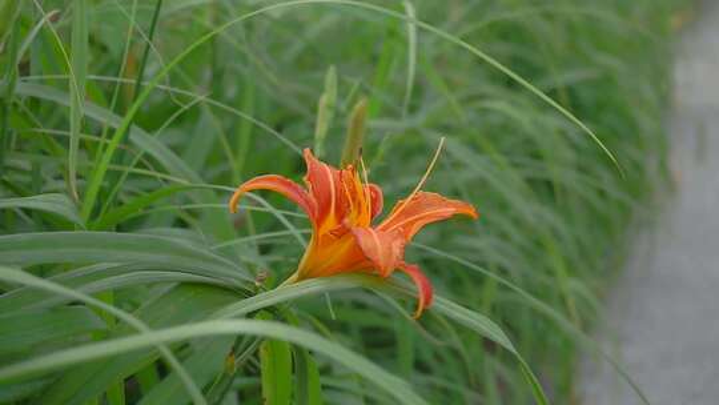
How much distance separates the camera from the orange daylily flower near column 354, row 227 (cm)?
81.9
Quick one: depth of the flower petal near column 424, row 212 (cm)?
86.0
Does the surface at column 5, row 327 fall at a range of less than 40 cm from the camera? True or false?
False.
